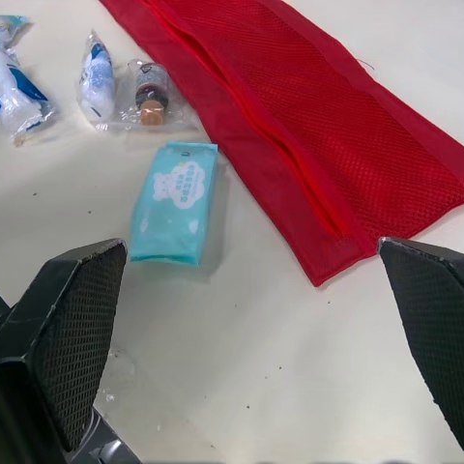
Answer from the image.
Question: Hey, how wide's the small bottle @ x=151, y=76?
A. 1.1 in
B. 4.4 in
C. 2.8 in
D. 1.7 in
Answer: A.

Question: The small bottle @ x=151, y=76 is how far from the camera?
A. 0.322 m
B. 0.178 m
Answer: A.

